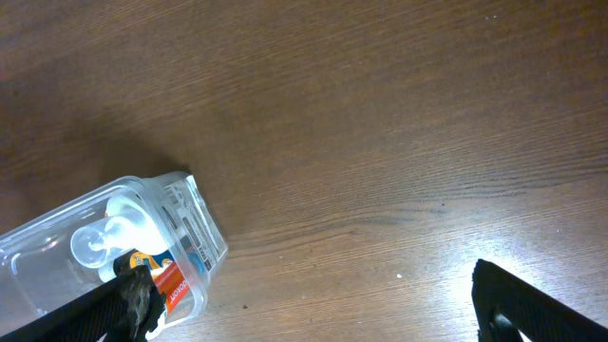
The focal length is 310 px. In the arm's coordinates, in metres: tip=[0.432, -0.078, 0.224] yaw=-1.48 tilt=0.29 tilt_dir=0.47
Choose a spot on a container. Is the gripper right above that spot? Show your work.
Container: pixel (148, 212)
Where the gripper would land: (326, 167)
Offset right in the picture ≈ -0.139 m
Offset up in the picture ≈ -0.025 m
Picture right, in the arm's axes = (cos(yaw), sin(yaw)) = (cos(-1.48), sin(-1.48)) = (0.091, -0.996)
Picture up, in the arm's axes = (-sin(yaw), cos(yaw)) = (0.996, 0.091)
Move = offset right · picture right + offset up · picture up = -0.139 · (0.091, -0.996) + (-0.025) · (0.996, 0.091) = (-0.038, 0.136) m
Goal = tip + move = (0.432, -0.078) + (-0.038, 0.136) = (0.394, 0.058) m
Length of the move = √((-0.038)² + 0.136²) = 0.141 m
Lined up (within 0.02 m)? 0.141 ≥ 0.02, so no
